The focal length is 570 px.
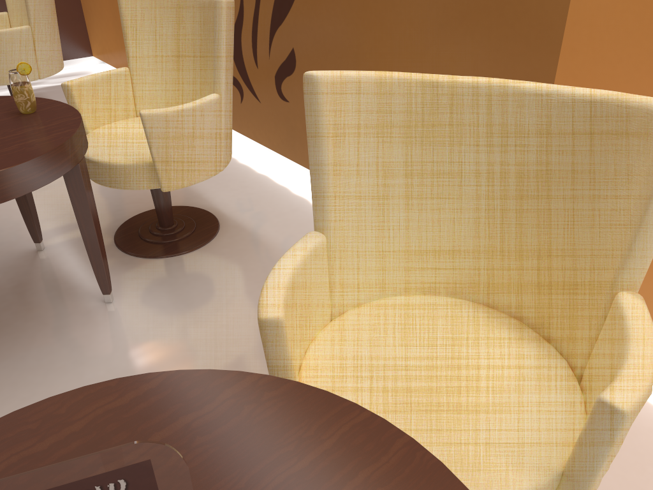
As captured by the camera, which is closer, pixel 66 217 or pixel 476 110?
pixel 476 110

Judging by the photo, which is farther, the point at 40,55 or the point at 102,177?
the point at 40,55

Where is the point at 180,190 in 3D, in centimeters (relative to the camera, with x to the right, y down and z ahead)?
(-78, -29, 301)

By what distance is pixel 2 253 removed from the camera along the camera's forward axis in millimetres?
2487

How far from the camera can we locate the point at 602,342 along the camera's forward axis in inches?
43.0

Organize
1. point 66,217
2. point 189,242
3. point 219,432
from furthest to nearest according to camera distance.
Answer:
1. point 66,217
2. point 189,242
3. point 219,432

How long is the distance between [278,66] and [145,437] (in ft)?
7.86

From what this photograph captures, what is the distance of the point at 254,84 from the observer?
10.2 ft

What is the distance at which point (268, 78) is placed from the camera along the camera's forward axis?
2989 millimetres

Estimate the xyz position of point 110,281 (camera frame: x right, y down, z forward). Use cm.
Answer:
(-82, 14, 214)

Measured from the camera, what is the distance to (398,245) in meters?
1.36

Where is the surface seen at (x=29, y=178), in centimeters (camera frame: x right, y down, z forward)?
(-87, -19, 165)

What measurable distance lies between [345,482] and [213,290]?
1588 millimetres

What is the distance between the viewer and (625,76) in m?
1.55

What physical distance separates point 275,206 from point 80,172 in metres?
1.12

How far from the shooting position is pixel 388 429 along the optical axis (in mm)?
791

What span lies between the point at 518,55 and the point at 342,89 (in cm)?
89

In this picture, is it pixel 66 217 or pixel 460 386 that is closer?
pixel 460 386

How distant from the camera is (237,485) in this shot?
0.72 m

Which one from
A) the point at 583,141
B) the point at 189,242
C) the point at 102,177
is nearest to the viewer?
the point at 583,141

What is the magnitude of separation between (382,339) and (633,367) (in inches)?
20.6

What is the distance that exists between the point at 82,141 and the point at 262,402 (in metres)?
1.40

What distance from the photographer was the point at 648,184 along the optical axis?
3.26ft
